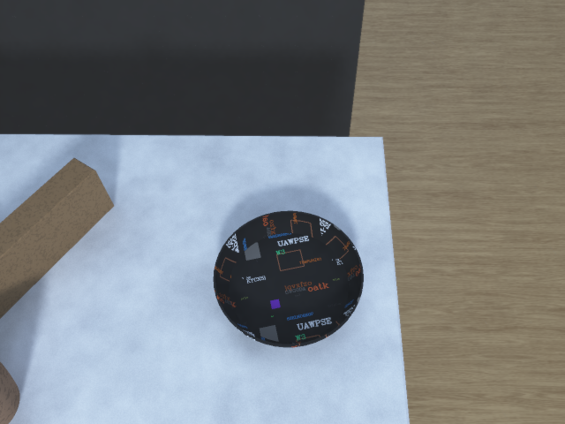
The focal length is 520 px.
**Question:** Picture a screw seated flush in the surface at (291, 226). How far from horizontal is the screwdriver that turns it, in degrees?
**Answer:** 29°

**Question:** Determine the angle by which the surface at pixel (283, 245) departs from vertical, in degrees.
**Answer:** 90°

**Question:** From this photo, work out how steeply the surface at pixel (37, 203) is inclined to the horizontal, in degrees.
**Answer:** 0°

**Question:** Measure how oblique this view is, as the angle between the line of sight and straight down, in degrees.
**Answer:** 34°

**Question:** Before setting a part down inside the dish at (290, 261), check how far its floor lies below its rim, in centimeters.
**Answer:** 1.9 cm

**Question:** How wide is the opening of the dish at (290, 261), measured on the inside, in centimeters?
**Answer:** 11.1 cm

